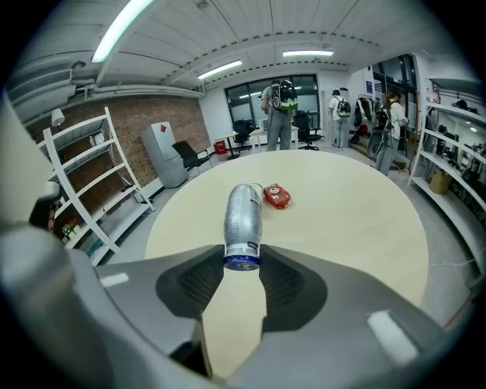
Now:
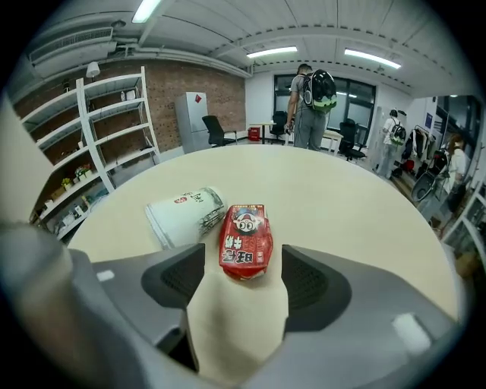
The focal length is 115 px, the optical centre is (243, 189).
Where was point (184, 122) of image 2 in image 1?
[155, 154]
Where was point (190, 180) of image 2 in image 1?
[223, 189]
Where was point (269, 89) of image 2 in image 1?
[223, 102]
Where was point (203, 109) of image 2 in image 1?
[170, 136]
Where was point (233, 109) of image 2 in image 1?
[195, 129]
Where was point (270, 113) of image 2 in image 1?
[230, 125]
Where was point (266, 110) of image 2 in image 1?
[225, 123]
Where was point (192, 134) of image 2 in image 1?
[166, 163]
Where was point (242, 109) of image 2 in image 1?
[203, 127]
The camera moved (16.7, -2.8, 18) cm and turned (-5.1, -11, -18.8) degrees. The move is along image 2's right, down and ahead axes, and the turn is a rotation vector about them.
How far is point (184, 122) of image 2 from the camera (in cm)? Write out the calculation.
Same point in image 1: (155, 154)
Lens distortion: too large to triangulate
Depth by eye ≈ 219.5 cm
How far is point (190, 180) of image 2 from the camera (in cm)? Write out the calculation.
Same point in image 1: (223, 189)
Lens distortion: small
With the camera's turn undone = (223, 189) rotated by (5.1, 11, 18.8) degrees = (248, 176)
Disparity in x = 248 - 190 = 58 px
Pixels from centre = 248 - 243 = 5 px
Depth = (focal length * move right - pixels from centre * move ahead) / disparity = (115 * 16.7 - 5 * 18) / 58 = (1920.5 - 90) / 58 = 1830.5 / 58 = 31.6 cm
